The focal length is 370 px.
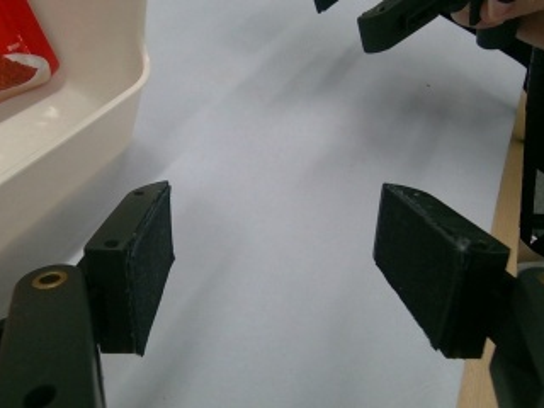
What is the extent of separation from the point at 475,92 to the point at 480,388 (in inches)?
10.36

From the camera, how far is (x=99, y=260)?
0.232ft

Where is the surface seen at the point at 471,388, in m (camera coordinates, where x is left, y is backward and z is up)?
(-0.097, -0.189, -0.090)

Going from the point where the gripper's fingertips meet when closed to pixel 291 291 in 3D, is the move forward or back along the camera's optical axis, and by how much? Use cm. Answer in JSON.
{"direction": "forward", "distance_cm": 7.0}

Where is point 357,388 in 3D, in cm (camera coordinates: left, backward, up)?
(-3.8, -16.9, -8.3)

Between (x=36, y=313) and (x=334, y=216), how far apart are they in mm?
174

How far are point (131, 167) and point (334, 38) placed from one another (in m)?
0.221

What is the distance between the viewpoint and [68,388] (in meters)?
0.047

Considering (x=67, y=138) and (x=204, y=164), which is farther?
(x=204, y=164)

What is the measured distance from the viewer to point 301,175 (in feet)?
0.735

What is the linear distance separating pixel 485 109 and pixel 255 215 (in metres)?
0.257

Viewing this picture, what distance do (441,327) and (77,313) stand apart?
0.070 m

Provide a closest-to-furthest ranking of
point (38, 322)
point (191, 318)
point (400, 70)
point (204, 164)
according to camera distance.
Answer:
point (38, 322)
point (191, 318)
point (204, 164)
point (400, 70)

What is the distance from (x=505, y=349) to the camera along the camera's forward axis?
7.0 cm

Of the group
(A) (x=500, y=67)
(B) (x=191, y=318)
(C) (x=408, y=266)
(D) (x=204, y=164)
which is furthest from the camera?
(A) (x=500, y=67)

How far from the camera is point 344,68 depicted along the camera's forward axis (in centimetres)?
30.1

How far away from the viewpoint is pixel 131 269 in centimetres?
7.2

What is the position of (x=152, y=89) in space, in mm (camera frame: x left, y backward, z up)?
(74, -220, 70)

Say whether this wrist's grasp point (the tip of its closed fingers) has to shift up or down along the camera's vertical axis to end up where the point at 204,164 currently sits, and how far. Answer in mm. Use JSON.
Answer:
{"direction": "up", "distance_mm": 24}

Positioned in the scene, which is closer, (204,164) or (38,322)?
(38,322)

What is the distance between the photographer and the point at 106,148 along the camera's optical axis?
6.35 inches

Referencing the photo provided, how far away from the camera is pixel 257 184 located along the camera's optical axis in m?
0.209

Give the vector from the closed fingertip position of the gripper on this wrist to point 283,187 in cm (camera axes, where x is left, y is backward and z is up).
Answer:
(-0.6, -10.2, 1.1)

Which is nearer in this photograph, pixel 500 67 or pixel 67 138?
pixel 67 138

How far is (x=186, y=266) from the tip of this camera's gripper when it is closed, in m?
0.075

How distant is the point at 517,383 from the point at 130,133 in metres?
0.171

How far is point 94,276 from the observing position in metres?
0.071
